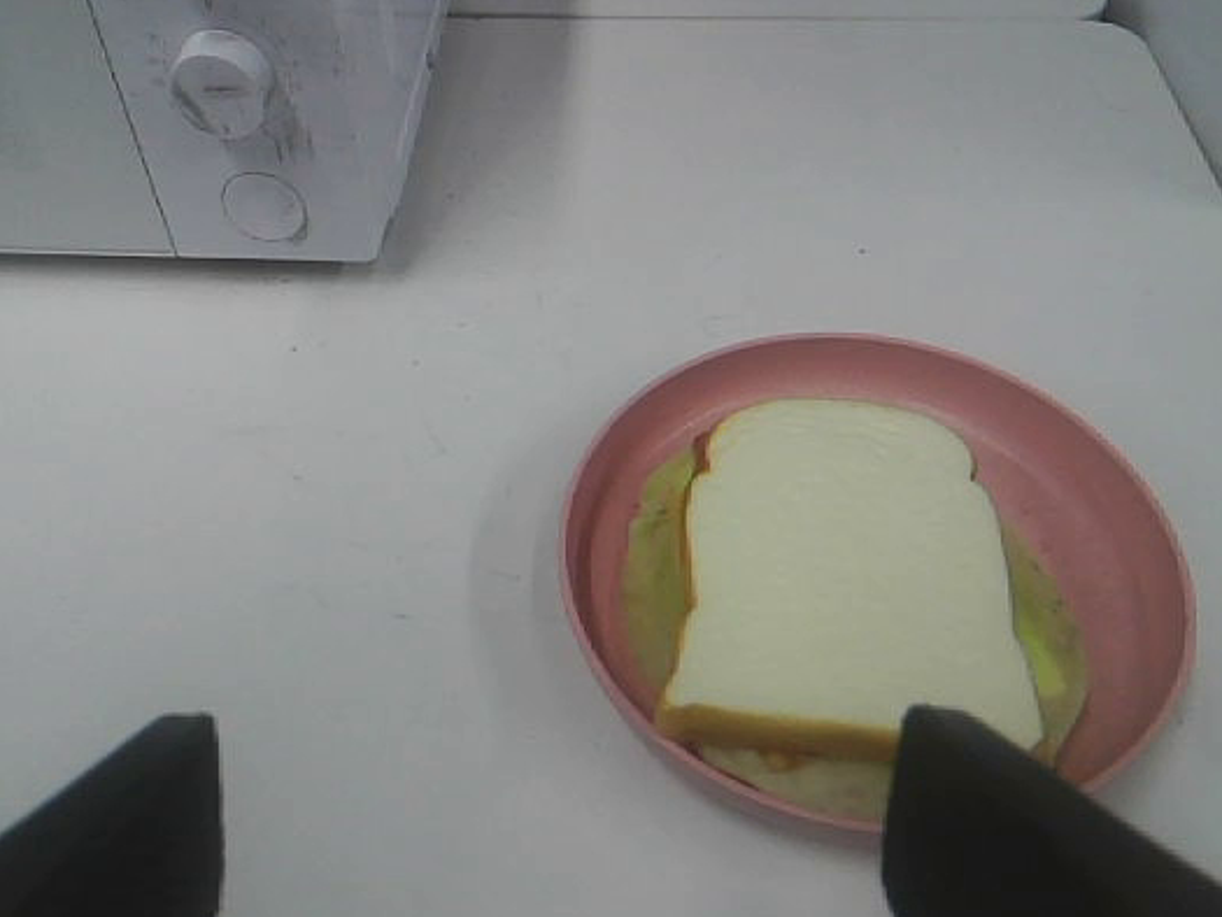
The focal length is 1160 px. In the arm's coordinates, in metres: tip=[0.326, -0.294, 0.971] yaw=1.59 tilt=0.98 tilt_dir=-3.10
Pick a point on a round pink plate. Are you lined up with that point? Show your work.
Round pink plate: pixel (1139, 527)
Spot straight below the gripper: below the picture
Error right in the picture ≈ 0.200 m
Error up in the picture ≈ 0.177 m
Picture right, in the arm's axes = (cos(yaw), sin(yaw)) = (cos(1.59), sin(1.59)) = (-0.019, 1.000)
Picture up, in the arm's axes = (-sin(yaw), cos(yaw)) = (-1.000, -0.019)
Move = error right · picture right + error up · picture up = 0.200 · (-0.019, 1.000) + 0.177 · (-1.000, -0.019) = (-0.181, 0.197) m
Target = tip + move = (0.326, -0.294) + (-0.181, 0.197) = (0.145, -0.097) m
Distance to move = √((-0.181)² + 0.197²) = 0.268 m
Lined up (within 0.02 m)? 0.268 ≥ 0.02, so no
